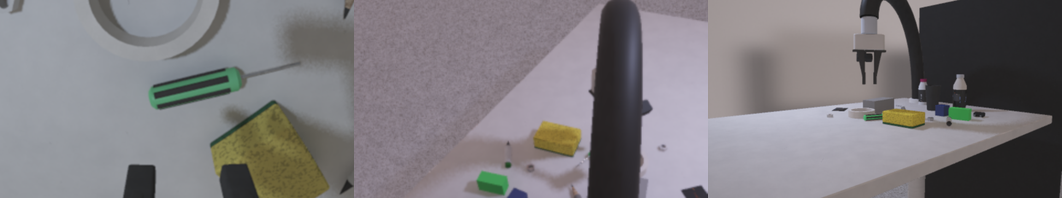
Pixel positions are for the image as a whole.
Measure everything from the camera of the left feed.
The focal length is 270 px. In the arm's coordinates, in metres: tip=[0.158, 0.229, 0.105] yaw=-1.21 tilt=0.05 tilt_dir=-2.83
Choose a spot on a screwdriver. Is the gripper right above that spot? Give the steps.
Screwdriver: at (202, 86)
Where the gripper would land: (177, 63)
Offset right in the picture ≈ 0.017 m
Offset up in the picture ≈ -0.011 m
Picture right, in the arm's axes = (cos(yaw), sin(yaw)) = (cos(-1.21), sin(-1.21)) = (0.353, -0.936)
Picture up, in the arm's axes = (-sin(yaw), cos(yaw)) = (0.936, 0.353)
Move = offset right × picture right + offset up × picture up = 0.017 × (0.353, -0.936) + (-0.011) × (0.936, 0.353) = (-0.004, -0.020) m
New position = tip + move = (0.158, 0.229) + (-0.004, -0.020) = (0.154, 0.209) m
Distance to move = √((-0.004)² + (-0.020)²) = 0.02040 m
Lined up (within 0.02 m)? 0.02040 ≥ 0.02, so no
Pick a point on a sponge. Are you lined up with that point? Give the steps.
Sponge: at (272, 161)
Where the gripper would land: (177, 63)
Offset right in the picture ≈ 0.081 m
Offset up in the picture ≈ -0.069 m
Picture right, in the arm's axes = (cos(yaw), sin(yaw)) = (cos(-1.21), sin(-1.21)) = (0.353, -0.936)
Picture up, in the arm's axes = (-sin(yaw), cos(yaw)) = (0.936, 0.353)
Move = offset right × picture right + offset up × picture up = 0.081 × (0.353, -0.936) + (-0.069) × (0.936, 0.353) = (-0.036, -0.100) m
New position = tip + move = (0.158, 0.229) + (-0.036, -0.100) = (0.122, 0.129) m
Distance to move = √((-0.036)² + (-0.100)²) = 0.106 m
Lined up (within 0.02 m)? 0.106 ≥ 0.02, so no
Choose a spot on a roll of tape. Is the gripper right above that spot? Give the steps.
Roll of tape: at (125, 39)
Where the gripper would land: (177, 63)
Offset right in the picture ≈ -0.039 m
Offset up in the picture ≈ 0.024 m
Picture right, in the arm's axes = (cos(yaw), sin(yaw)) = (cos(-1.21), sin(-1.21)) = (0.353, -0.936)
Picture up, in the arm's axes = (-sin(yaw), cos(yaw)) = (0.936, 0.353)
Move = offset right × picture right + offset up × picture up = -0.039 × (0.353, -0.936) + 0.024 × (0.936, 0.353) = (0.009, 0.045) m
New position = tip + move = (0.158, 0.229) + (0.009, 0.045) = (0.167, 0.274) m
Distance to move = √(0.009² + 0.045²) = 0.046 m
Lined up (within 0.02 m)? 0.046 ≥ 0.02, so no
